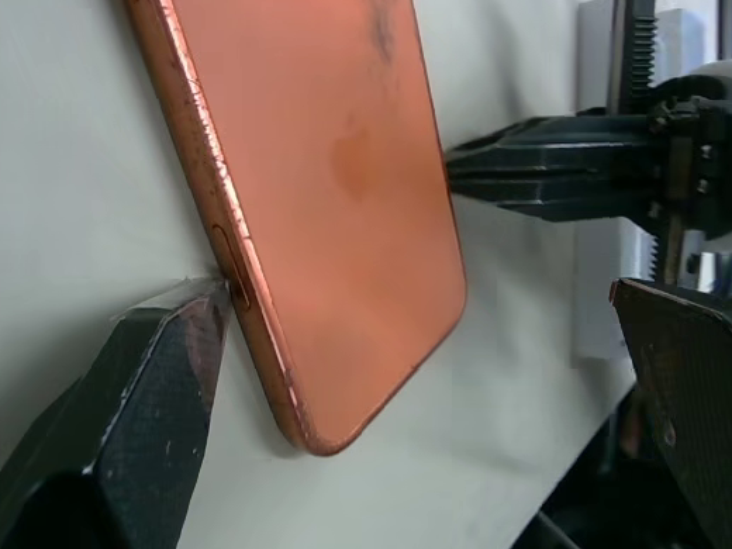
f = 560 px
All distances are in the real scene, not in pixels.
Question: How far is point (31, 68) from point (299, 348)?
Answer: 0.062 m.

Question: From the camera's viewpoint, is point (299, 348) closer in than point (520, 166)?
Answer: Yep.

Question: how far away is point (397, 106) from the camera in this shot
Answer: 0.127 m.

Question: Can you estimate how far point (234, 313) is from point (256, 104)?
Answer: 0.038 m.

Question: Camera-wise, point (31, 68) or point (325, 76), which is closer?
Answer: Point (31, 68).

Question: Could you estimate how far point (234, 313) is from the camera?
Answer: 0.103 m.

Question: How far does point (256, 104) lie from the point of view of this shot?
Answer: 0.095 m.

